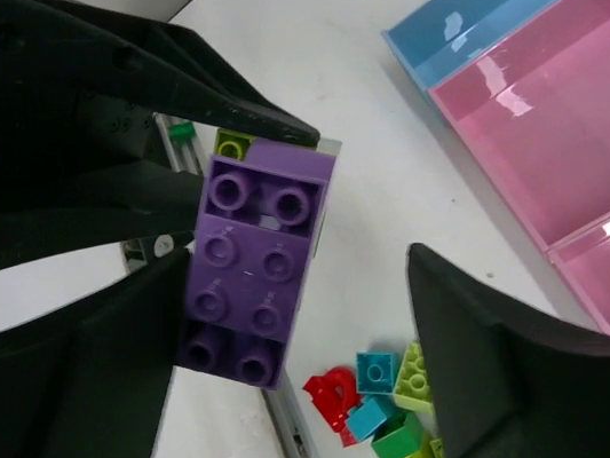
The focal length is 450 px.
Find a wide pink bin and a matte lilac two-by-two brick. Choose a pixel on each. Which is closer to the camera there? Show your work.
Wide pink bin: at (567, 112), depth: about 36.7 cm
Matte lilac two-by-two brick: at (259, 221), depth: about 12.6 cm
Comparison: 12.6 < 36.7
Closer to the camera: matte lilac two-by-two brick
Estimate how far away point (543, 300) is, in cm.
34.4
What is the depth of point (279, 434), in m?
0.421
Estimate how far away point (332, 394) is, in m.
0.386
